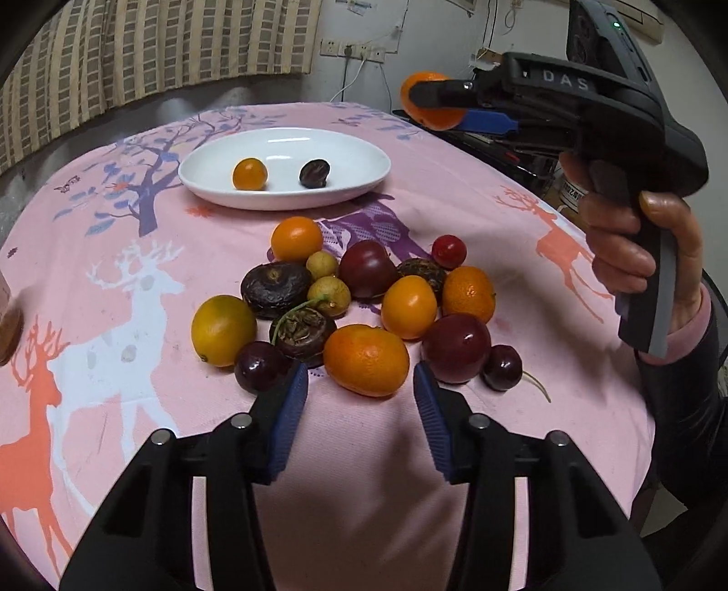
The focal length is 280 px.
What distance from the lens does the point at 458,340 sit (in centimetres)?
13.9

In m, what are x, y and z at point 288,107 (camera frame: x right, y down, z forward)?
(-0.184, -0.496, 0.582)

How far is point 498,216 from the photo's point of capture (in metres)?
0.319

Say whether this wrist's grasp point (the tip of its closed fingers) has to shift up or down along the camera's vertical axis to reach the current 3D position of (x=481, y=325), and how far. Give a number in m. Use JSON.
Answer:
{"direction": "up", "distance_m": 0.020}

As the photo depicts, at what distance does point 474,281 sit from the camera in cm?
17.0

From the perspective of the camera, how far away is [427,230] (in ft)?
0.873

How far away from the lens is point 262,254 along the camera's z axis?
8.31 inches

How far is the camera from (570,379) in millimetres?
162

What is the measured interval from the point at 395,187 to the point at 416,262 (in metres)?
0.163

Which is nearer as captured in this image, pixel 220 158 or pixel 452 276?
pixel 452 276

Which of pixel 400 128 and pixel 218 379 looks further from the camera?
pixel 400 128

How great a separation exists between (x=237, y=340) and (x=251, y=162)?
0.209m

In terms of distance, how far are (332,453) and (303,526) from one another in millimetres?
41

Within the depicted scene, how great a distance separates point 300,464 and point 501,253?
10.31 inches

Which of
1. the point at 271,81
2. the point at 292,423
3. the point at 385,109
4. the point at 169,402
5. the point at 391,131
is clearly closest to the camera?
the point at 292,423

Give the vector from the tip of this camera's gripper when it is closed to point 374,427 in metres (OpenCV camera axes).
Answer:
(0.008, 0.031, 0.003)

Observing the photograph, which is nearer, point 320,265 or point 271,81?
point 320,265

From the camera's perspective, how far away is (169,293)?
170 millimetres

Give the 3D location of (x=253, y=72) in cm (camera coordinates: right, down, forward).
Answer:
(-36.6, -77.4, 67.0)

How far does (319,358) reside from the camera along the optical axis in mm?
150

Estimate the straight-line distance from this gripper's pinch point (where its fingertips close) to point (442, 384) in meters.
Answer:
0.056

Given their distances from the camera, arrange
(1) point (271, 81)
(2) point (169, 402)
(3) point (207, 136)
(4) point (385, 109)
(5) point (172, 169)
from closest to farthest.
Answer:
(2) point (169, 402)
(5) point (172, 169)
(3) point (207, 136)
(1) point (271, 81)
(4) point (385, 109)

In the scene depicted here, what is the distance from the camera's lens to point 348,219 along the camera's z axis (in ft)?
0.840

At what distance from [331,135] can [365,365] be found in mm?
379

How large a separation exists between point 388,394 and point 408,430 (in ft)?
0.078

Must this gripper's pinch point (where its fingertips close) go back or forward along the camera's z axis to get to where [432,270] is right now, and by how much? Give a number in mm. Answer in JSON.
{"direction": "forward", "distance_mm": 66}

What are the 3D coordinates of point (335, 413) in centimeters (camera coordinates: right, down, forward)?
(-1.3, 5.9, 13.6)
